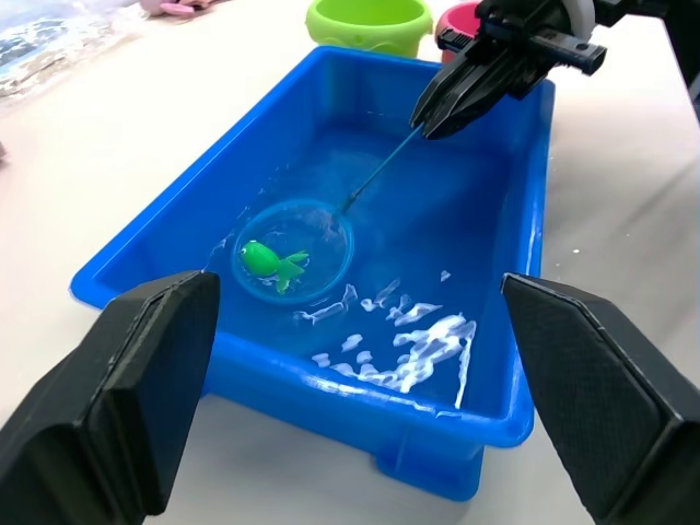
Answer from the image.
I'd like the distance from the camera to the point at <482, 418>. Measure in cm.

The point at <482, 418> sits about 15.4 cm away.

What's the distance to the point at <143, 225> from the camera position? Measure in cm.

22.4 cm, roughly.

For this image, is the green toy fish located at <267, 259> less than 20 cm away from the camera? Return a boolean.

false

Guess how far the point at <174, 224> is from the lens. Measure in cm.

24.4 cm from the camera.

Please tell me the depth of the point at <339, 85> as seen from the camera. Measure in cm.

About 38.8 cm from the camera.

Which object, the point at <380, 65> or the point at <173, 443>, has more distance to the camera?

The point at <380, 65> sits farther back.

Guess how far the point at <625, 326> is from the lens. Measure in cm.

It's about 6.8 cm away.

